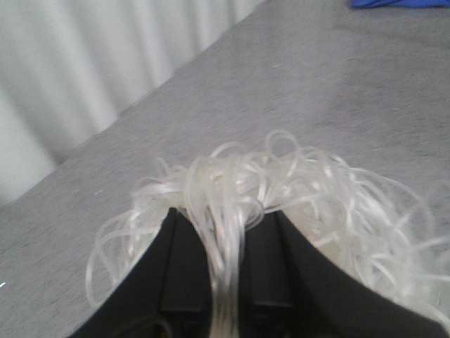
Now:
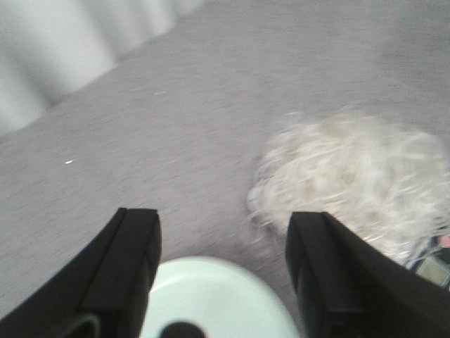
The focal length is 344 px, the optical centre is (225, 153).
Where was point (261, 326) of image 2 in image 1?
out of view
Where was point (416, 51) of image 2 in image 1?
[334, 118]
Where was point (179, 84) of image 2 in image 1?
[115, 182]
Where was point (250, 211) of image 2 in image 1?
hidden
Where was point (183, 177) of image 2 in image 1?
hidden
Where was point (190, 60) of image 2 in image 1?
[125, 156]
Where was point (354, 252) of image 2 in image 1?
on the gripper
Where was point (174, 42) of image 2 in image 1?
[108, 139]
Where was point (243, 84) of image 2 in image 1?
hidden
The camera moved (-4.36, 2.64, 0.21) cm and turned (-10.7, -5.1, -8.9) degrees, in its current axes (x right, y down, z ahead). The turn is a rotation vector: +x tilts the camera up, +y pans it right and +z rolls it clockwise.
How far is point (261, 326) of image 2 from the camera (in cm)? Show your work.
Same point in image 1: out of view, so can't triangulate
Estimated depth ≈ 30.8 cm
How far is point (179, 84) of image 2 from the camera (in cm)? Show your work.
Same point in image 1: (115, 182)
Lens distortion: small
Without the rotation = (115, 182) rotated by (10.7, 5.1, 8.9) degrees = (149, 103)
Shift in x = 149 - 179 = -30 px
Pixels from centre = 149 - 225 = -76 px
Depth = (focal length · move right - pixels from centre · move ahead) / shift = (344 · (-4.36) - (-76) · 0.21) / (-30) = (-1499.84 - (-15.96)) / (-30) = -1483.88 / (-30) = 49.5 cm
